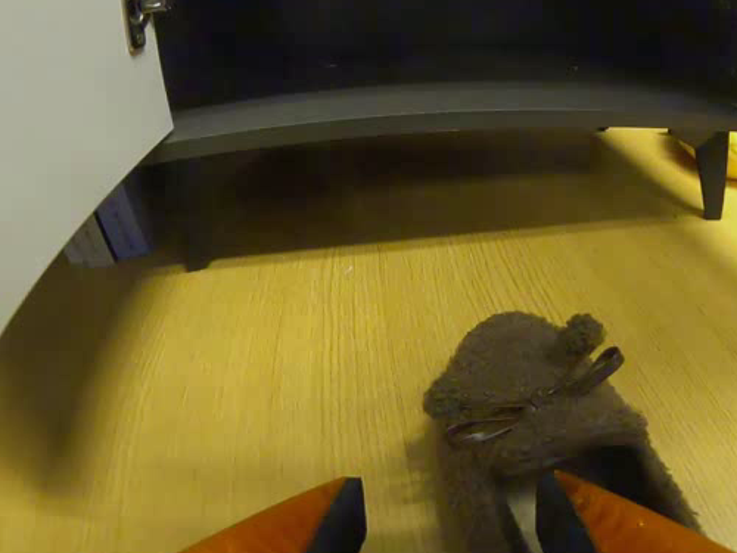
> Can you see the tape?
nope
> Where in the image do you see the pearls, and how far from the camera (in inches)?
no pearls in this image
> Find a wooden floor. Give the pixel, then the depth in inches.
212,360, 11.7 in
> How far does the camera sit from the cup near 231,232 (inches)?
no cup in this image
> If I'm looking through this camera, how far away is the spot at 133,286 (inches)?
14.7
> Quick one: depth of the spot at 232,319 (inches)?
13.0
